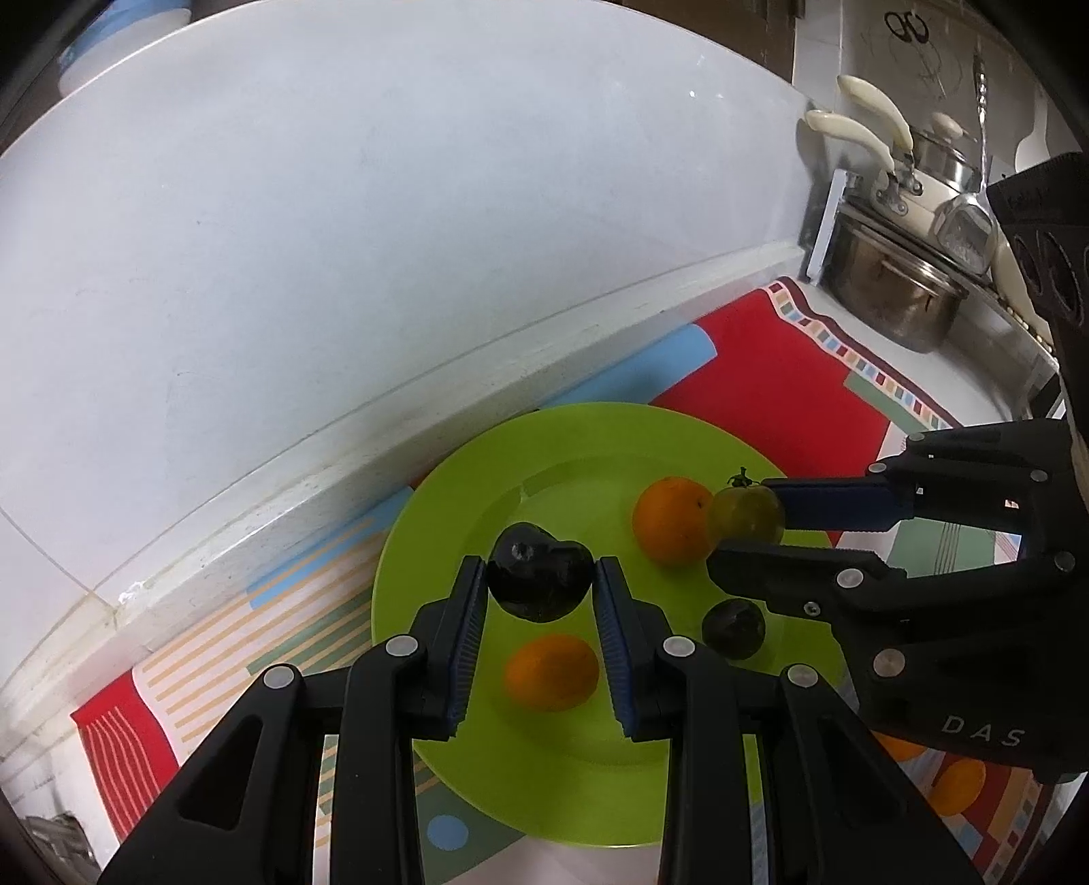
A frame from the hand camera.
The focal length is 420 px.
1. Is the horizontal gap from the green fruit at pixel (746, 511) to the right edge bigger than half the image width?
no
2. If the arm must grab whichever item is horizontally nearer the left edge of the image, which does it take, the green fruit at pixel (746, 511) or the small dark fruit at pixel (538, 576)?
the small dark fruit
